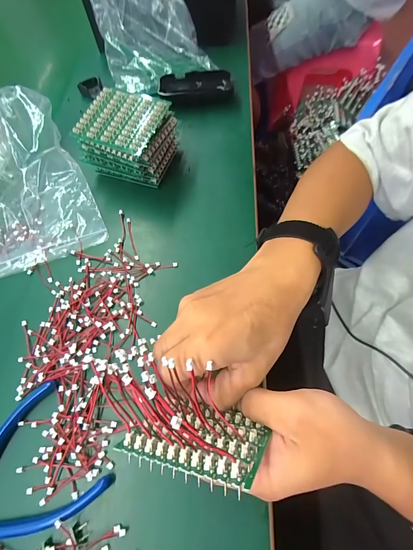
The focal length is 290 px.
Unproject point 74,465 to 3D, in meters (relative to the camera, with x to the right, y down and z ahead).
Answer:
(-0.110, 0.158, 0.254)

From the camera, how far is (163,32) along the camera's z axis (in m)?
0.442

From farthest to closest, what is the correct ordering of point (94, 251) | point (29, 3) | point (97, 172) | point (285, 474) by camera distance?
1. point (29, 3)
2. point (97, 172)
3. point (94, 251)
4. point (285, 474)

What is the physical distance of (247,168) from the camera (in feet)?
1.248

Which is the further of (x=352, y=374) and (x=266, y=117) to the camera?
(x=266, y=117)

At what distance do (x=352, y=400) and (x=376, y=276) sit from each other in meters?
0.160

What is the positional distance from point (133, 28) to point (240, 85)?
0.698 ft

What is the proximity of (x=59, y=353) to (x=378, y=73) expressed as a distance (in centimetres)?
82.5

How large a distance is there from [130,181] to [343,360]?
0.361 meters

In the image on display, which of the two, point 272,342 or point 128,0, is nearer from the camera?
point 272,342

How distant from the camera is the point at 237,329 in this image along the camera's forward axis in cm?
18.8

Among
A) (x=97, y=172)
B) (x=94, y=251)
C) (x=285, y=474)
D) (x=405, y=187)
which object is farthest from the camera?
(x=97, y=172)

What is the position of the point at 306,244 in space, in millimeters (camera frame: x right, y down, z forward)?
(80, -25, 232)

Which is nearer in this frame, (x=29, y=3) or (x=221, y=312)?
(x=221, y=312)

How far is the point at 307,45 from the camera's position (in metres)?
0.869

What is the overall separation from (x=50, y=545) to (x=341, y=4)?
1.257m

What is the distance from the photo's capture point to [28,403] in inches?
10.64

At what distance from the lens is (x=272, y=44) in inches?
33.43

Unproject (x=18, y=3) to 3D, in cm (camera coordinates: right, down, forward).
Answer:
(-75.2, -109.1, 112.0)

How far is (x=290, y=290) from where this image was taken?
0.701ft

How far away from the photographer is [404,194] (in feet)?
0.920

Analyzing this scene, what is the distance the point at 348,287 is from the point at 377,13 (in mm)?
1001

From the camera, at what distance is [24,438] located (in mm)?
265
